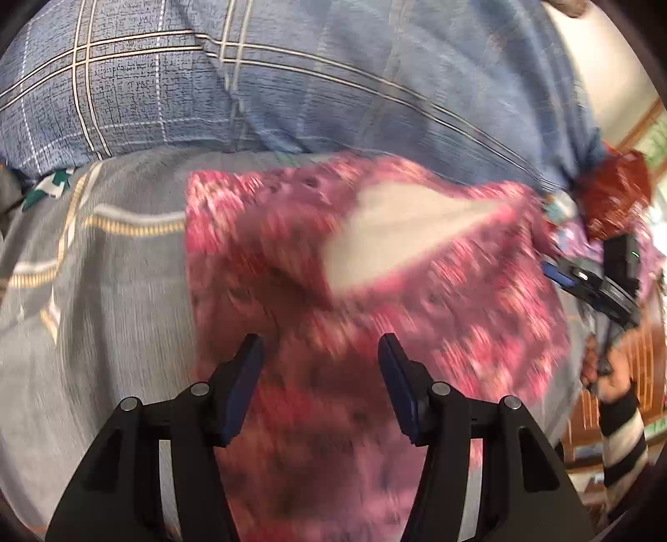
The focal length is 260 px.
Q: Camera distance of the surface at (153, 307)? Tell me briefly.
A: It's roughly 0.13 meters from the lens.
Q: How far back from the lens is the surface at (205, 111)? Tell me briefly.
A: About 0.20 meters from the camera.
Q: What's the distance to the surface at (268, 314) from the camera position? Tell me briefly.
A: Its depth is about 0.14 meters.
